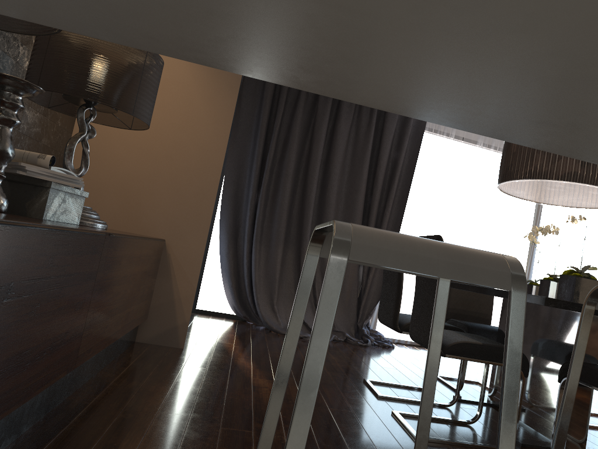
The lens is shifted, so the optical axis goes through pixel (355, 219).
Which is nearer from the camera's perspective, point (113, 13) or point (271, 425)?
point (113, 13)

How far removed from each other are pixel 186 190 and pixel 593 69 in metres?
3.26

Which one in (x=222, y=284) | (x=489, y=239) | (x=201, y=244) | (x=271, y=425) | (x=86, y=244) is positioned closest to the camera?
(x=271, y=425)

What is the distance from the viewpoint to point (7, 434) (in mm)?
1550

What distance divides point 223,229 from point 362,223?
1.49 meters

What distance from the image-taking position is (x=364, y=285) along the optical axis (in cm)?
550

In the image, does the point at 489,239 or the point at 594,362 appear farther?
the point at 489,239

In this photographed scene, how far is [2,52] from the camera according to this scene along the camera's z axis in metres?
2.33

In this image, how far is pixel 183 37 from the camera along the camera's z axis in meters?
0.62

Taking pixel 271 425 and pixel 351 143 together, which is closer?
pixel 271 425

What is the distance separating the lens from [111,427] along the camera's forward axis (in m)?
1.86

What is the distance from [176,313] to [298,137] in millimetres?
2421

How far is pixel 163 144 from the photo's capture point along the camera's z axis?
136 inches

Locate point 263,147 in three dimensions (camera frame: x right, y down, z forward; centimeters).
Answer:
(-93, -73, 518)

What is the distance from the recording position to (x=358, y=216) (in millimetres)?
5445

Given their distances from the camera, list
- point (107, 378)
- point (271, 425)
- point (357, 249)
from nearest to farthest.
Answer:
point (357, 249) → point (271, 425) → point (107, 378)

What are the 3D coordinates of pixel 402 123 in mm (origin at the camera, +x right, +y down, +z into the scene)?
(522, -1057, 5676)

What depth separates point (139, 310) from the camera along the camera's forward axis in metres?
3.04

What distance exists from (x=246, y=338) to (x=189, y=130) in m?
1.78

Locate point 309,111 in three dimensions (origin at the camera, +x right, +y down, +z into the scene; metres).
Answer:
(-0.48, -1.12, 5.37)

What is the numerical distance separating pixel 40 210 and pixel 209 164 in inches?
59.0

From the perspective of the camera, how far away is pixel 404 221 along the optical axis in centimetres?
581

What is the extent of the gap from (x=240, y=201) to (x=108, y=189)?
6.25 ft
